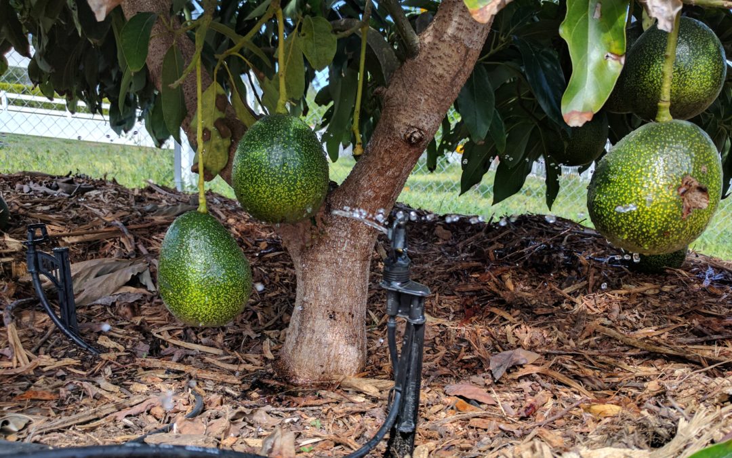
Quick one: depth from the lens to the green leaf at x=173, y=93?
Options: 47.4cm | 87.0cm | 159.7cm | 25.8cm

87.0cm

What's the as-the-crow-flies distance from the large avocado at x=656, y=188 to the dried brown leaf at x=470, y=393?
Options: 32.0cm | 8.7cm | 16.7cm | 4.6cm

32.0cm

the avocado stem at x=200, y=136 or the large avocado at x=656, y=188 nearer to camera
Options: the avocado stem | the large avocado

the large avocado

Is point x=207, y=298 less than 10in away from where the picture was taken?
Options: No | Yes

No

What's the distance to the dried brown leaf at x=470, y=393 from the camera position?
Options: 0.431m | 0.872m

0.872m

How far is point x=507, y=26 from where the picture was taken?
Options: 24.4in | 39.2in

39.2in

